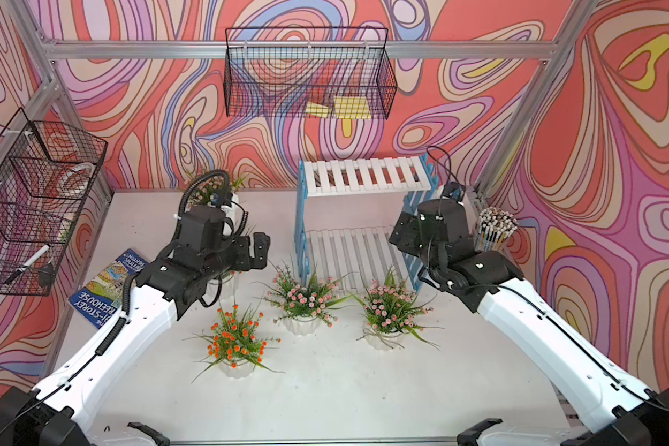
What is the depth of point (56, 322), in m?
0.99
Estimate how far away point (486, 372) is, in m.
0.86
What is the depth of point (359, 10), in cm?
88.3
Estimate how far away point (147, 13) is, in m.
0.87
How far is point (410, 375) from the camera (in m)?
0.88
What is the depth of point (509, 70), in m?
0.99
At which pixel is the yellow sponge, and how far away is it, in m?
(343, 109), 0.850 m
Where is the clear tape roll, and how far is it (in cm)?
(75, 177), 89.1 cm
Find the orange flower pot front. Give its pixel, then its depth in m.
(232, 347), 0.749 m
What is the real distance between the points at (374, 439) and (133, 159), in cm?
97.1
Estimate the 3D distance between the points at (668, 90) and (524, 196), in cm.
42.9
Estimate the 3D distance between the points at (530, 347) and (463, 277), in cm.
11.4
